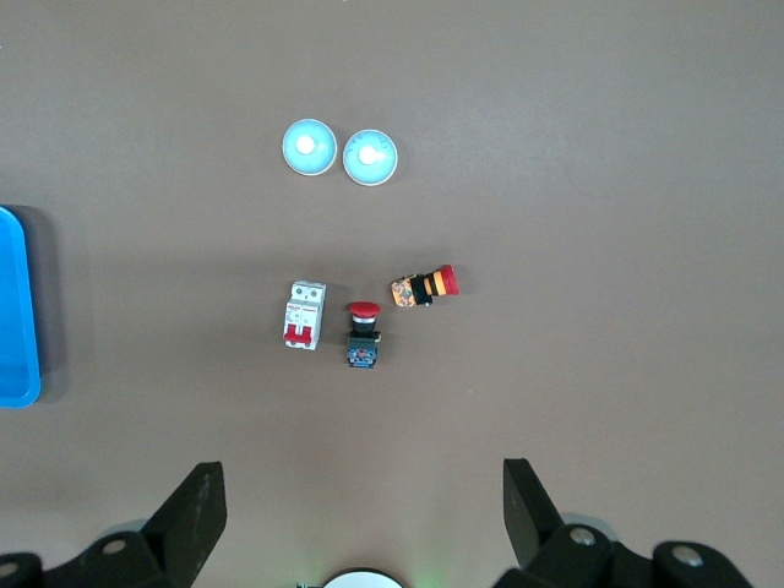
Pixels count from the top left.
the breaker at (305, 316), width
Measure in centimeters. about 4.0 cm
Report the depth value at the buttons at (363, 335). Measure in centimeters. about 58.6 cm
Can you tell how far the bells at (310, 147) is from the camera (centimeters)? about 52.1 cm
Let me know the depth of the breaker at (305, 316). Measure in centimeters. about 54.2 cm
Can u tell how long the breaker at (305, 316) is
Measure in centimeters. about 7.7 cm
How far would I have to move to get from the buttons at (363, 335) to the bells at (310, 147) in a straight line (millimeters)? about 228 mm
